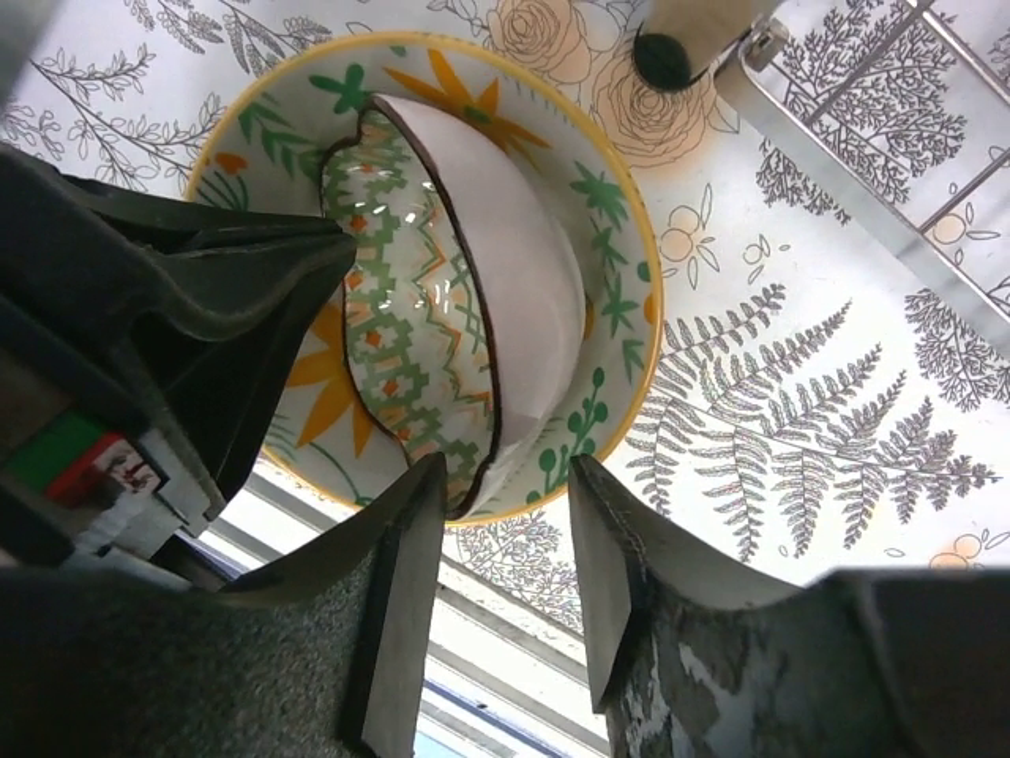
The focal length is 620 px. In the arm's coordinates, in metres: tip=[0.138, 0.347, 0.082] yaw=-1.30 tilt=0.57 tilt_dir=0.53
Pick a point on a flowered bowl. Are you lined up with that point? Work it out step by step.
Flowered bowl: pixel (261, 157)
Going straight down, the gripper lands at: (515, 442)
Offset right in the image ≈ -0.064 m
Offset up in the image ≈ 0.071 m
Image right, in the arm's axes = (cos(yaw), sin(yaw)) = (cos(-1.30), sin(-1.30)) = (0.267, -0.964)
Image up, in the arm's axes = (-sin(yaw), cos(yaw)) = (0.964, 0.267)
Move = offset right × image right + offset up × image up = -0.064 × (0.267, -0.964) + 0.071 × (0.964, 0.267) = (0.051, 0.081) m
Target = tip + move = (0.138, 0.347) + (0.051, 0.081) = (0.189, 0.428) m
Length of the move = √(0.051² + 0.081²) = 0.096 m
Lined up (within 0.02 m)? 0.096 ≥ 0.02, so no
